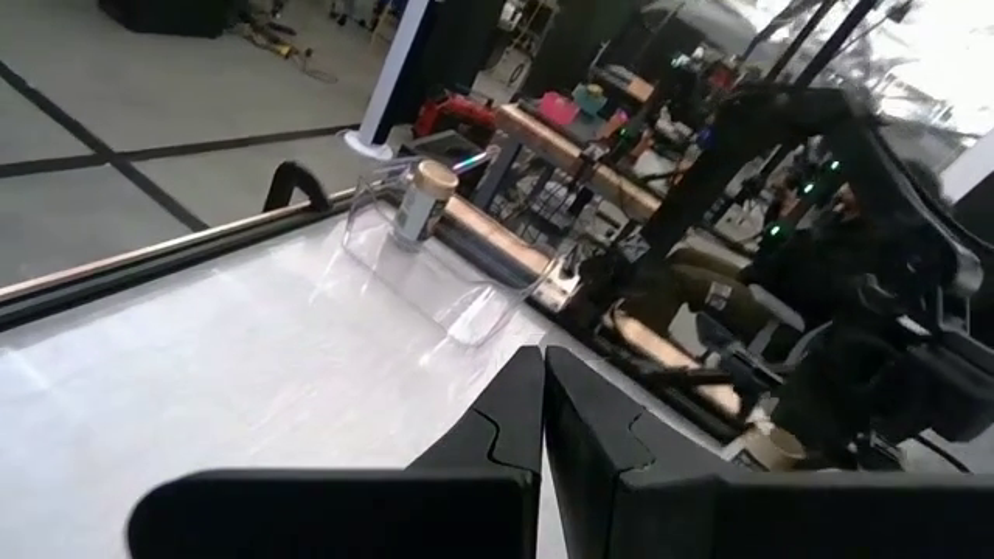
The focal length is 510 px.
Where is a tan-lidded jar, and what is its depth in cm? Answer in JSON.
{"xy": [432, 180], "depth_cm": 68.4}
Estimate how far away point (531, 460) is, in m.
0.060
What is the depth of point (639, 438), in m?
0.065
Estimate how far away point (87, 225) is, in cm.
161.9
